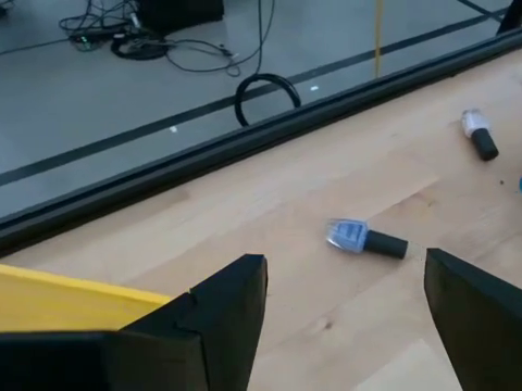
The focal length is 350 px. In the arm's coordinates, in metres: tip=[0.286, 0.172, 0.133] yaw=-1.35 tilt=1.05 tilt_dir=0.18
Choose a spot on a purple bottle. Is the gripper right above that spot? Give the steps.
Purple bottle: pixel (365, 240)
Spot straight below the gripper: (311, 374)
Gap right in the image ≈ 0.040 m
Gap up in the image ≈ 0.090 m
Image right, in the arm's axes = (cos(yaw), sin(yaw)) = (cos(-1.35), sin(-1.35)) = (0.219, -0.976)
Image up, in the arm's axes = (-sin(yaw), cos(yaw)) = (0.976, 0.219)
Move = gap right × image right + gap up × image up = 0.040 × (0.219, -0.976) + 0.090 × (0.976, 0.219) = (0.097, -0.019) m
Target = tip + move = (0.286, 0.172) + (0.097, -0.019) = (0.383, 0.153) m
Distance to move = √(0.097² + (-0.019)²) = 0.099 m
Lined up (within 0.02 m)? 0.099 ≥ 0.02, so no
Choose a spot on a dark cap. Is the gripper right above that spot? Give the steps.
Dark cap: pixel (479, 133)
Spot straight below the gripper: (311, 374)
Gap right in the image ≈ 0.161 m
Gap up in the image ≈ 0.214 m
Image right, in the arm's axes = (cos(yaw), sin(yaw)) = (cos(-1.35), sin(-1.35)) = (0.219, -0.976)
Image up, in the arm's axes = (-sin(yaw), cos(yaw)) = (0.976, 0.219)
Move = gap right × image right + gap up × image up = 0.161 × (0.219, -0.976) + 0.214 × (0.976, 0.219) = (0.244, -0.110) m
Target = tip + move = (0.286, 0.172) + (0.244, -0.110) = (0.530, 0.062) m
Distance to move = √(0.244² + (-0.110)²) = 0.268 m
Lined up (within 0.02 m)? 0.268 ≥ 0.02, so no
